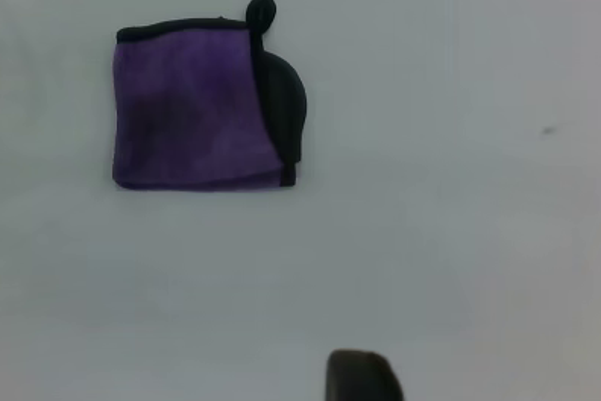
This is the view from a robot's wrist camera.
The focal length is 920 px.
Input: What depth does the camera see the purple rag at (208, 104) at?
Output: It's roughly 579 millimeters from the lens.
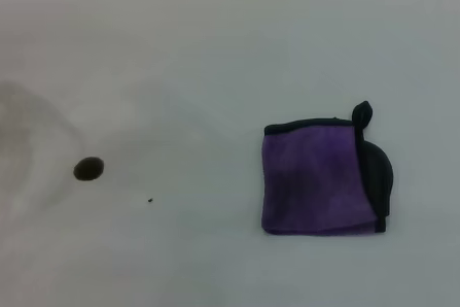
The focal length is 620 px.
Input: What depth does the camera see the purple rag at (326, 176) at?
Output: It's roughly 579 millimeters from the lens.
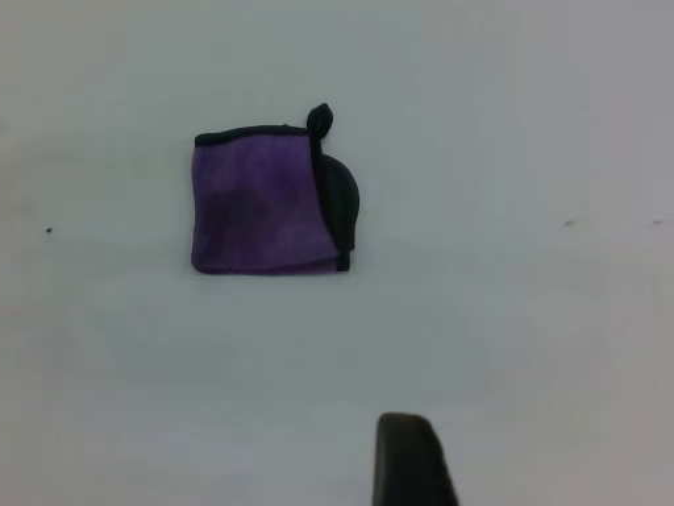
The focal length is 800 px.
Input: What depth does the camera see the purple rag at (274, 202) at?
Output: It's roughly 578 millimeters from the lens.
